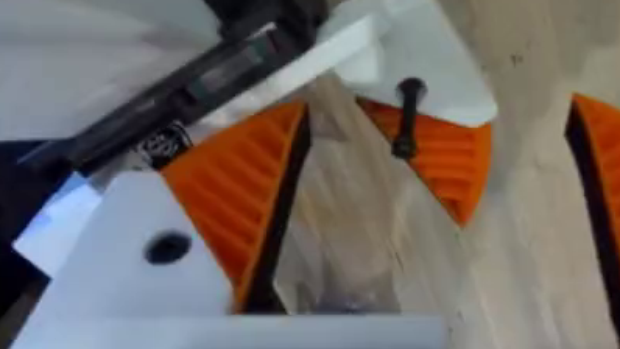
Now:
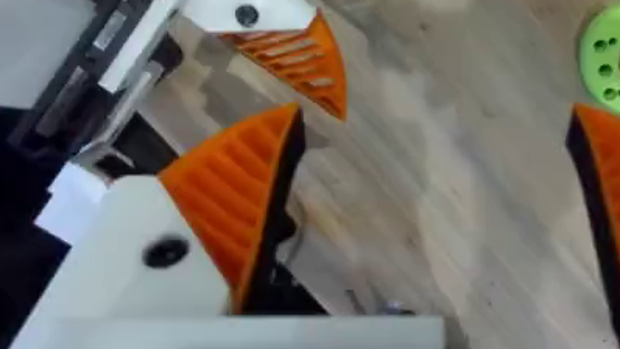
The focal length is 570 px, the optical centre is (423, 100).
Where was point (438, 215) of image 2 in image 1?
[438, 242]
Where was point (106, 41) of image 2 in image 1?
[230, 72]
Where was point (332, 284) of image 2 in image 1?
[294, 271]
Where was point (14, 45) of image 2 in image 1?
[111, 73]
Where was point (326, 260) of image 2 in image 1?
[297, 248]
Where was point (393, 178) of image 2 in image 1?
[407, 194]
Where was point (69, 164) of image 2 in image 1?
[99, 188]
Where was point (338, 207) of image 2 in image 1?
[334, 203]
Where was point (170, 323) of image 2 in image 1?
on the gripper
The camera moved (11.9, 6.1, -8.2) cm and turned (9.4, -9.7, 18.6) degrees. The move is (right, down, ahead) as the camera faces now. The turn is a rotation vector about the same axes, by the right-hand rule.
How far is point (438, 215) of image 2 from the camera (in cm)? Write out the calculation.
In image 1: (438, 242)
Lens distortion: small
Corrected for the turn = (438, 242) rotated by (-9.4, 9.7, -18.6) degrees = (603, 320)
Shift in x = 603 - 438 = 165 px
Pixels from centre = 603 - 423 = 180 px
Depth = (focal length * move right - pixels from centre * move ahead) / shift = (570 * 11.9 - 180 * (-8.2)) / 165 = (6783 - (-1476)) / 165 = 8259 / 165 = 50.1 cm
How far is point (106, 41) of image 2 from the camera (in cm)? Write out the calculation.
In image 1: (230, 72)
Lens distortion: small
Corrected for the turn = (230, 72) rotated by (-9.4, 9.7, -18.6) degrees = (345, 210)
Shift in x = 345 - 106 = 239 px
Pixels from centre = 345 - 423 = -78 px
Depth = (focal length * move right - pixels from centre * move ahead) / shift = (570 * 11.9 - (-78) * (-8.2)) / 239 = (6783 - 639.6) / 239 = 6143.4 / 239 = 25.7 cm
